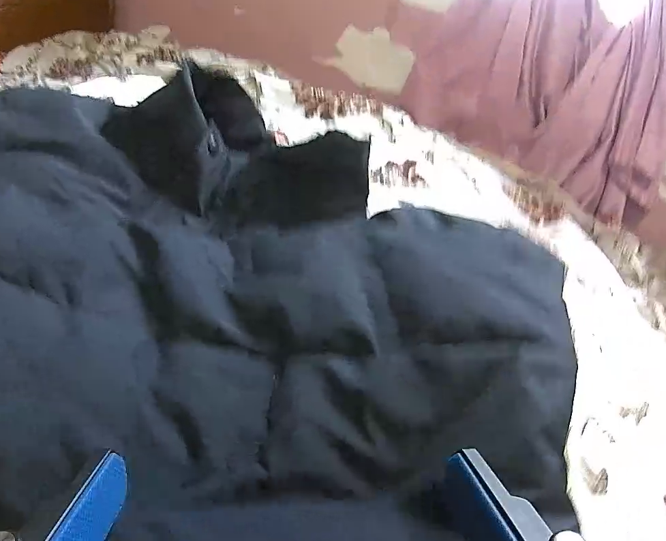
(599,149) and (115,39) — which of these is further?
(115,39)

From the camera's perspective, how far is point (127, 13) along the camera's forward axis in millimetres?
1164

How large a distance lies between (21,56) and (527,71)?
1296 mm

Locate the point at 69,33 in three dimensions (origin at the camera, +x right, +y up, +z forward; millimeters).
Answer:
(-795, 814, 985)

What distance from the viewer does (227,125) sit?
12.94 inches

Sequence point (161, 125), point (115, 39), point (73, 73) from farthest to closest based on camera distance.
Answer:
1. point (115, 39)
2. point (73, 73)
3. point (161, 125)

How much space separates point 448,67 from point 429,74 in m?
0.058

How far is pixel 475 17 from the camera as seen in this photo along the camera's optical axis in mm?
867

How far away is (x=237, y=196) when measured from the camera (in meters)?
0.289

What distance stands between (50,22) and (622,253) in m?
1.613

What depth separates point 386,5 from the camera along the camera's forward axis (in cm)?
96.5

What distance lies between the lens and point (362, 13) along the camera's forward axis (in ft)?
3.265

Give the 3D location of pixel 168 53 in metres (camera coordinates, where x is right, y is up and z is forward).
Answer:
(-0.394, 0.575, 0.910)

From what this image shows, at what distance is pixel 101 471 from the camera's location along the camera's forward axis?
0.086 meters

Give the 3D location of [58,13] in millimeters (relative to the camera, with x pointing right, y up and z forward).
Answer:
(-803, 862, 917)

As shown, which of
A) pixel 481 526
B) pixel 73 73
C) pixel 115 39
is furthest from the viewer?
pixel 115 39

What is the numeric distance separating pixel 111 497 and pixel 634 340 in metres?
0.498

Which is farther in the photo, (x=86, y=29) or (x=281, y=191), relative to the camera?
(x=86, y=29)

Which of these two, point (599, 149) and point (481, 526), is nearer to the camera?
point (481, 526)

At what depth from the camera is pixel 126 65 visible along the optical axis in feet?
2.796

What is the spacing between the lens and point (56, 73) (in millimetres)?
804

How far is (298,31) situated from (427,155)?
66.0 cm

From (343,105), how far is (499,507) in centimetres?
81.9
